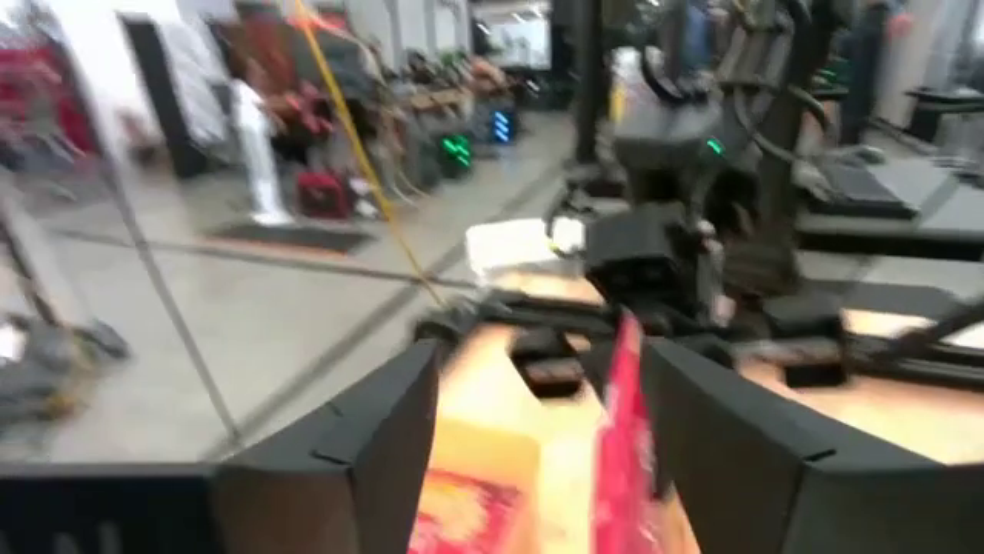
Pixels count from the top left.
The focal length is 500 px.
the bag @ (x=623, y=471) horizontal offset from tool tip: Right by 3.7 centimetres.
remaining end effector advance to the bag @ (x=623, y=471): 5.4 centimetres.
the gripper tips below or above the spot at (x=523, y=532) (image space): Above.
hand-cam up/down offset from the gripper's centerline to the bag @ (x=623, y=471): Down by 7.4 centimetres.
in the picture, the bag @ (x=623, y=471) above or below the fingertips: Below.
